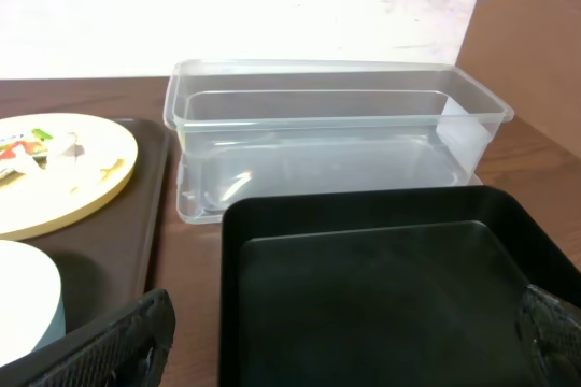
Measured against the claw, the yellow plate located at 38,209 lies left.
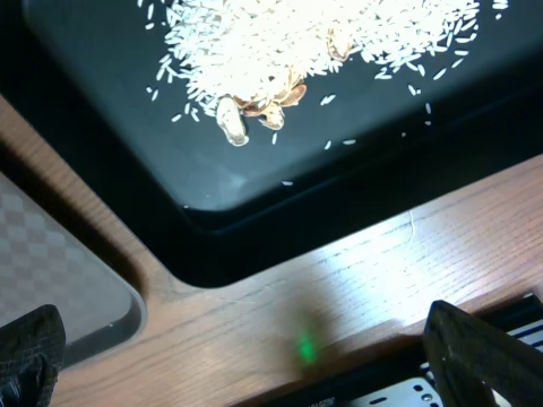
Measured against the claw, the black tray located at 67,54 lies left.
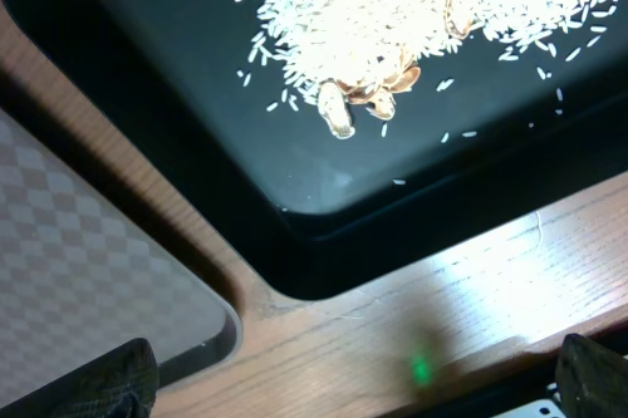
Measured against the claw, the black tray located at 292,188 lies left.
